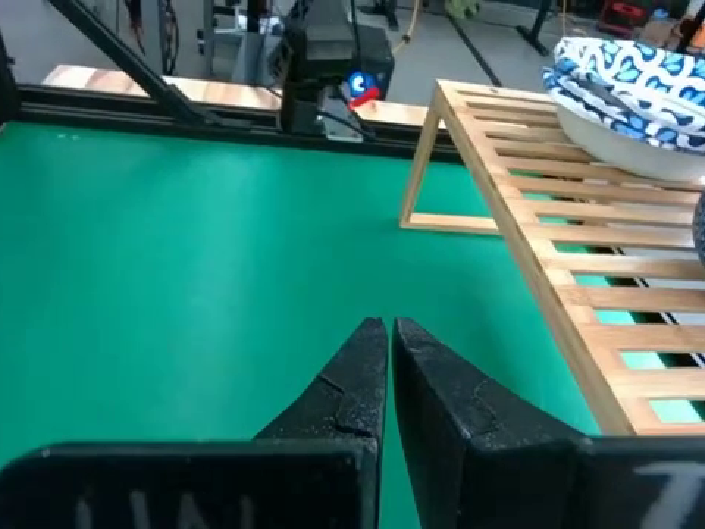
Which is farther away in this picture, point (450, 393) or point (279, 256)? point (279, 256)
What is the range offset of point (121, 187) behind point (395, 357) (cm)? 43.7
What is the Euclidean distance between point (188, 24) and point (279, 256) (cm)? 242.4
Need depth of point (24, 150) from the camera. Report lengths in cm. 55.4
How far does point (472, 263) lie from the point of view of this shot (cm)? 53.2
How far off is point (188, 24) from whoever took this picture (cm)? 243.7
